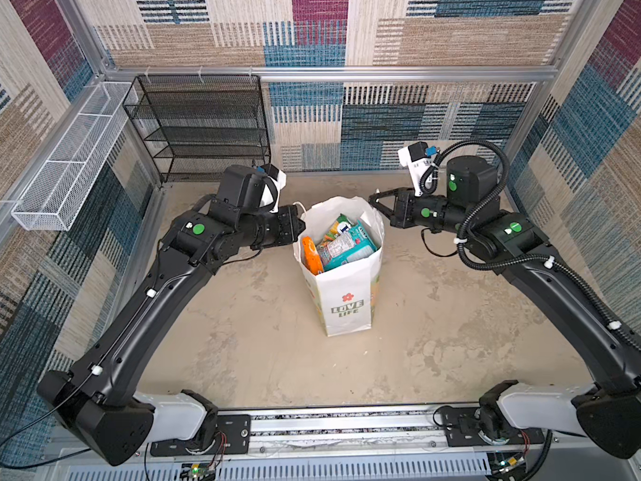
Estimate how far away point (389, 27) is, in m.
0.902
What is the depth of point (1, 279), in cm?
64.1
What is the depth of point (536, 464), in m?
0.711
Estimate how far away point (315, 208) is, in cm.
81.3
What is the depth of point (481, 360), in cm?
84.5
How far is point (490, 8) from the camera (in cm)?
87.2
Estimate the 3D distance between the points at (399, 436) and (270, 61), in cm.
94.7
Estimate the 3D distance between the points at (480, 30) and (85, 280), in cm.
116.8
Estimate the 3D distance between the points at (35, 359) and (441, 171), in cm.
122.9
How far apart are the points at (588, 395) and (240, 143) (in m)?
1.040
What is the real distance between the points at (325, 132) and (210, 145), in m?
0.378
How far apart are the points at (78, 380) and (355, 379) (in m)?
0.586
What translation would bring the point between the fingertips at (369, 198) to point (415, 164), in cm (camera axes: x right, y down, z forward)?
7.0, -5.8, -7.0
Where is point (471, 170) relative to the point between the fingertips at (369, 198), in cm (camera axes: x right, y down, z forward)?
12.0, -3.6, -17.9
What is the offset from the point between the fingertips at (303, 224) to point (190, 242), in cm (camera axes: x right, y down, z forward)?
-13.8, 1.1, -24.8
